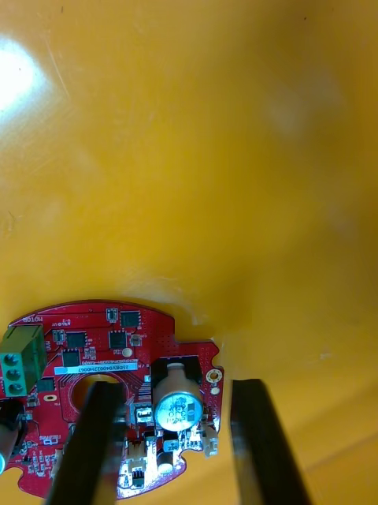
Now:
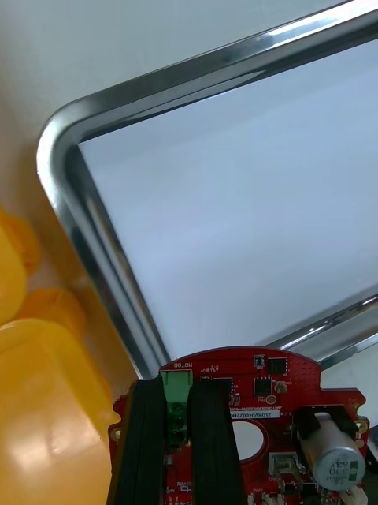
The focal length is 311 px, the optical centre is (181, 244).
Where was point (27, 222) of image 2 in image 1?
out of view
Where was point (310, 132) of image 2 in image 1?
out of view
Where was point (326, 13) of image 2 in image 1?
out of view
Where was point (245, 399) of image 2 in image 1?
moved
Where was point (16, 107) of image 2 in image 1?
out of view
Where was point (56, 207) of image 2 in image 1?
out of view
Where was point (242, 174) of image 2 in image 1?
out of view
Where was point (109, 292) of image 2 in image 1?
out of view
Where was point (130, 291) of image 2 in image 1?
out of view
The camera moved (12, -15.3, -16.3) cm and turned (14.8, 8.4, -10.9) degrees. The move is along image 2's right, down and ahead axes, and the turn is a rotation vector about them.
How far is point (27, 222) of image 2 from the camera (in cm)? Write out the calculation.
In image 1: out of view, so can't triangulate
Estimated depth ≈ 21.7 cm
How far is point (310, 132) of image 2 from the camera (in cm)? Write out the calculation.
In image 1: out of view, so can't triangulate
Estimated depth ≈ 23.9 cm
